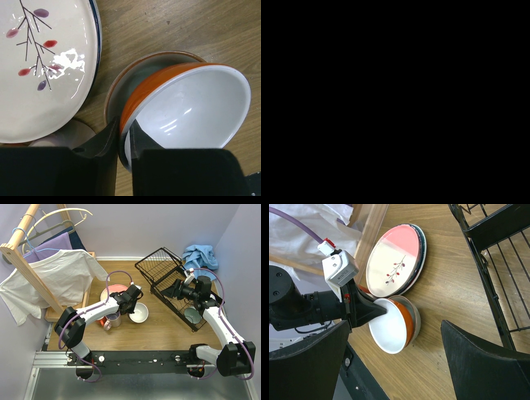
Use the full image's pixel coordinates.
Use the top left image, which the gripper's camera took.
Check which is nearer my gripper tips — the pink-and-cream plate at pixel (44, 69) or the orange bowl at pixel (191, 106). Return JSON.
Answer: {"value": "orange bowl"}
